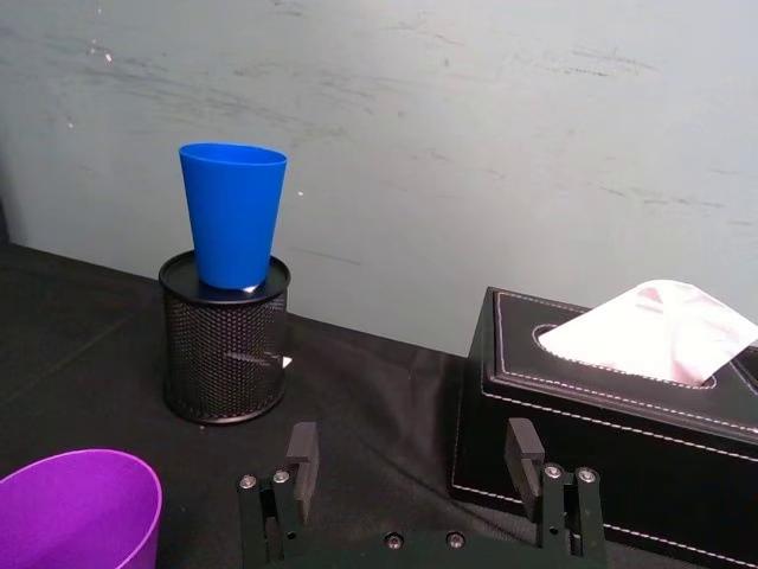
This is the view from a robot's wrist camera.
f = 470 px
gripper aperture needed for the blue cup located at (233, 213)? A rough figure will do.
Around 52 millimeters across.
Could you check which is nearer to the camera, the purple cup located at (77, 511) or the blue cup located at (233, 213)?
Should be the purple cup.
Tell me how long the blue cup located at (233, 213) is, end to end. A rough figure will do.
I make the blue cup located at (233, 213) about 98 millimeters.
